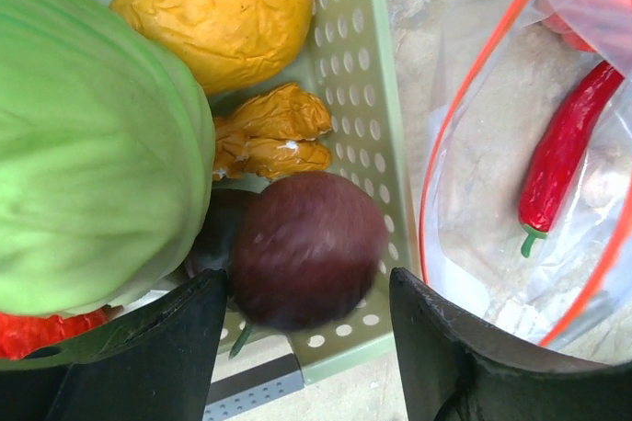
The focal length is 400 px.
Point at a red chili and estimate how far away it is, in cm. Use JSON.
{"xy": [561, 147], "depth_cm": 27.8}
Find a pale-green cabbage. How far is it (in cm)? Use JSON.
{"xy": [74, 124], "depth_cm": 9.1}
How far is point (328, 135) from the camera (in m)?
0.230
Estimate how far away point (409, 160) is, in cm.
26.3
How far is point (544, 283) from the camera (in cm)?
33.6
